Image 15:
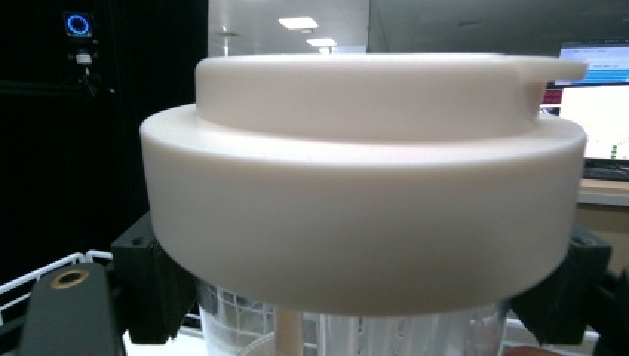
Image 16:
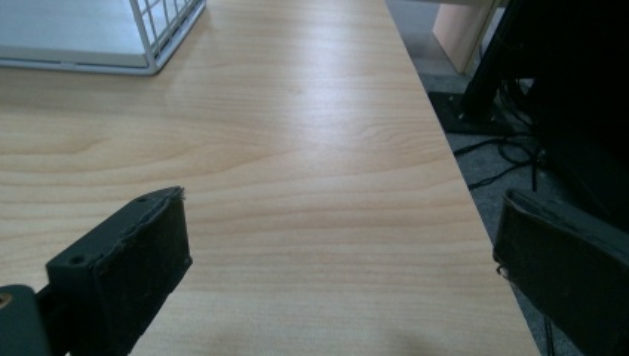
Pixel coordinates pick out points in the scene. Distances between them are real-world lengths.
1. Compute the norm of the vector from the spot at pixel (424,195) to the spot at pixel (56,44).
26.8 centimeters or so.
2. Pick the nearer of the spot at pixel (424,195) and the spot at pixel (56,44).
The spot at pixel (424,195) is closest.
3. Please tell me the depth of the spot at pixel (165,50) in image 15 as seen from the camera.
Estimated at 122.3 centimeters.
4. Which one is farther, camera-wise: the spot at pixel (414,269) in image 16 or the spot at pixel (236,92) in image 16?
The spot at pixel (236,92) in image 16 is the more distant one.
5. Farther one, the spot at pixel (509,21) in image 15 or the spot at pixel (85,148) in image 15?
It would be the spot at pixel (509,21) in image 15.
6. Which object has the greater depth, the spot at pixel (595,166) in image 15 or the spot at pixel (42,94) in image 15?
The spot at pixel (595,166) in image 15, it's more distant.
